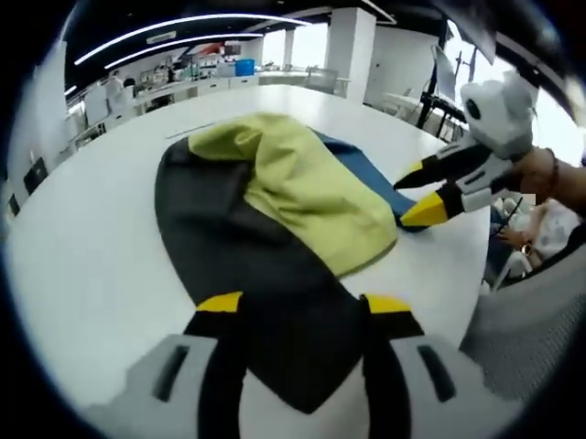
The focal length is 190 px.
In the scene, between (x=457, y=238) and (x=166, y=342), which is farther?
(x=457, y=238)

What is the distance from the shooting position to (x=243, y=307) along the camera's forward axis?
0.343 ft

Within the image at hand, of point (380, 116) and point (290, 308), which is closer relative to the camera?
point (290, 308)

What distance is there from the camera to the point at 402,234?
0.188 meters

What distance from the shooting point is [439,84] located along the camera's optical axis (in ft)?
1.569

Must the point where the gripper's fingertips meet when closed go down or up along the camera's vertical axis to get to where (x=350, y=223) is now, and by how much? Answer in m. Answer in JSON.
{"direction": "up", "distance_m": 0.043}

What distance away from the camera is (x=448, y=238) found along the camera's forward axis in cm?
18.7

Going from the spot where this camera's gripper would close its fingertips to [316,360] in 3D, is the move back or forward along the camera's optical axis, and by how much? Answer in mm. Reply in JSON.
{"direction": "back", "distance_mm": 29}

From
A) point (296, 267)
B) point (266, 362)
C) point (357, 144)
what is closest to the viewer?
point (266, 362)

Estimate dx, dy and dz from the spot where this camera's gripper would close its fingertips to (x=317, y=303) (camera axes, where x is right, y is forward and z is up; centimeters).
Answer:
(1.4, 0.1, -1.1)

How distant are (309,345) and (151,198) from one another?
24.6 cm

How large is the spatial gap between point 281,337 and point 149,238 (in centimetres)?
16.3

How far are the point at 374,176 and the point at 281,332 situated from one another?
0.234 m

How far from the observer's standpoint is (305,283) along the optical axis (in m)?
0.133

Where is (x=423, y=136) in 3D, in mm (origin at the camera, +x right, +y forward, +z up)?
(392, 494, 254)

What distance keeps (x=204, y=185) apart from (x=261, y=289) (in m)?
0.146

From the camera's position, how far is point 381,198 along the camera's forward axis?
184 millimetres

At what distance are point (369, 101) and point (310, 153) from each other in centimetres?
523.1

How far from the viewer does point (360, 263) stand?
6.07 inches

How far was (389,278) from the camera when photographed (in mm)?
150

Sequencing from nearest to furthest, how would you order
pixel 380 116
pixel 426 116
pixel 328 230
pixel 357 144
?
pixel 328 230, pixel 357 144, pixel 380 116, pixel 426 116

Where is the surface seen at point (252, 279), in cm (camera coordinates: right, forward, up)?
(-3.6, 13.3, -4.7)

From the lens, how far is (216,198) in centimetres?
18.4

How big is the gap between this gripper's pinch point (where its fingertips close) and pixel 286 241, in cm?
4.5

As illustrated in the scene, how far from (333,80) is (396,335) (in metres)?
2.975

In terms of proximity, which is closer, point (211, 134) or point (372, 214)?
point (372, 214)

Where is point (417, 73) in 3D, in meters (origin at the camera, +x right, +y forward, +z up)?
(2.625, 2.891, 3.227)
